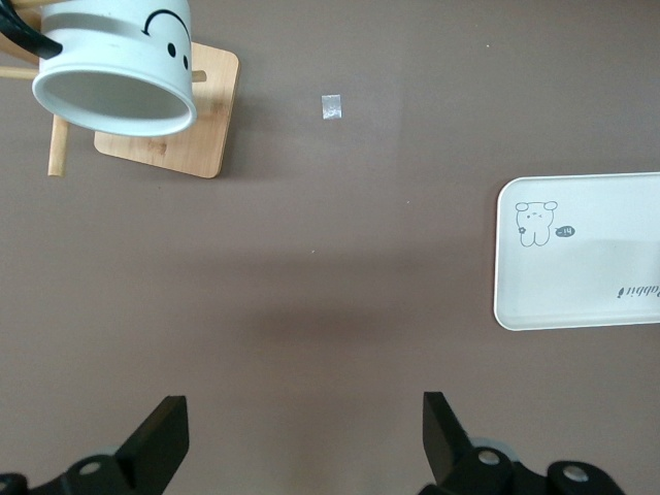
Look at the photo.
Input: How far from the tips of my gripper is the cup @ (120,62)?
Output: 21.3 centimeters
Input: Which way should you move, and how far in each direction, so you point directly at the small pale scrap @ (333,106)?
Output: right 1.0 centimeters, then up 21.9 centimeters
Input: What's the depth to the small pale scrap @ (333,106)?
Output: 52.0 centimeters
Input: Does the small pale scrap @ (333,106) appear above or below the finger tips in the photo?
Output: above
